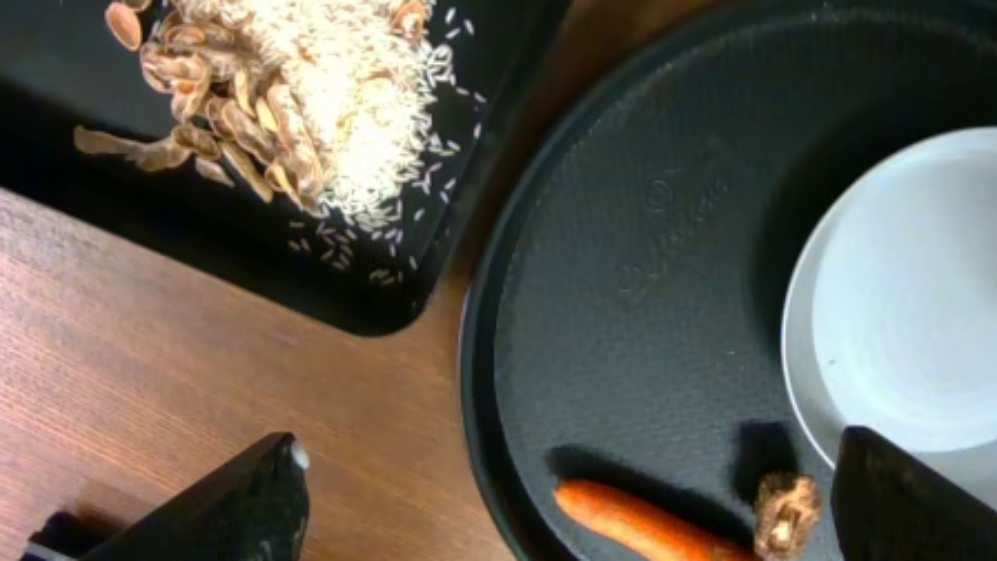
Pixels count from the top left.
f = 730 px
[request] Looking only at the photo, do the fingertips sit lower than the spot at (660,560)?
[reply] no
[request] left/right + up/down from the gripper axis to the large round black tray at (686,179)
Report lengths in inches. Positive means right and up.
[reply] [2.0, -2.4]
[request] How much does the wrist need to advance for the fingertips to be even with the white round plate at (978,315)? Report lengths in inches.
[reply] 9.0
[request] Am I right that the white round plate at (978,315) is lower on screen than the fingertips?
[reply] no
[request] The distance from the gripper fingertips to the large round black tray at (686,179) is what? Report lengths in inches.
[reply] 9.8
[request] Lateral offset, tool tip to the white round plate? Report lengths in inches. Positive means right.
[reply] 7.9
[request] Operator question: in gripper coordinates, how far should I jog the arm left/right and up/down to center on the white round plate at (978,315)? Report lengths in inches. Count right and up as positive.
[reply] [7.9, -5.1]
